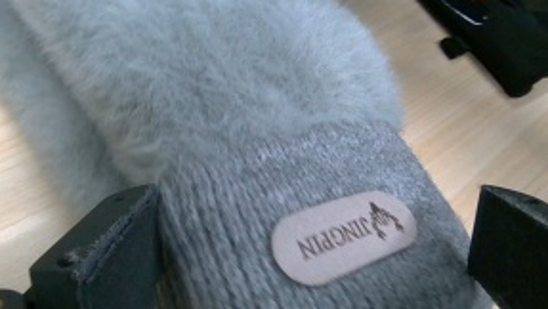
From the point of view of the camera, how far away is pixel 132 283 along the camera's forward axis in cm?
7.9

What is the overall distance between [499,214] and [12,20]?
0.176m

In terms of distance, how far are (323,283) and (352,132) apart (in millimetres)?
46

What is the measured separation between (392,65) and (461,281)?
15.3 cm

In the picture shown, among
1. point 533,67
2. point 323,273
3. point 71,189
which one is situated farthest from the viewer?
point 533,67

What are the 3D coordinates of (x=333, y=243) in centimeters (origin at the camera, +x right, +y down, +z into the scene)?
(1.3, 1.9, 8.9)

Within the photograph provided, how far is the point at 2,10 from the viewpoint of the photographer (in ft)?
0.533

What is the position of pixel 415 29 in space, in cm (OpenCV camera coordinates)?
(8.3, -7.3, 24.6)

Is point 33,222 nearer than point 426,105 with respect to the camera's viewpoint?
Yes

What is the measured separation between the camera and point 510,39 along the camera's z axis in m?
0.248

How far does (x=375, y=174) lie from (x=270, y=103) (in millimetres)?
35

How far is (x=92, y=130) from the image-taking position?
0.138 meters

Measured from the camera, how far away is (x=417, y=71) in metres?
0.228

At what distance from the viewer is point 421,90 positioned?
22.2 centimetres

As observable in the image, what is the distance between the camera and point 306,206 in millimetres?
94

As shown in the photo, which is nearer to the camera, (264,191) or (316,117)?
(264,191)

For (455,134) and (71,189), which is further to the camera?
(455,134)

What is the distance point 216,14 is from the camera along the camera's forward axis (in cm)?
13.4

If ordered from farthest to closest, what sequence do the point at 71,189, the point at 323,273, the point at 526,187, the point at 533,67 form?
the point at 533,67 → the point at 526,187 → the point at 71,189 → the point at 323,273

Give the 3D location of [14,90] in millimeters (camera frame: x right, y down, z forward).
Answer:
(-92, -22, 149)

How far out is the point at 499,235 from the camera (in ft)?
0.281

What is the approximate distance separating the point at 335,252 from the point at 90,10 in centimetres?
9.5
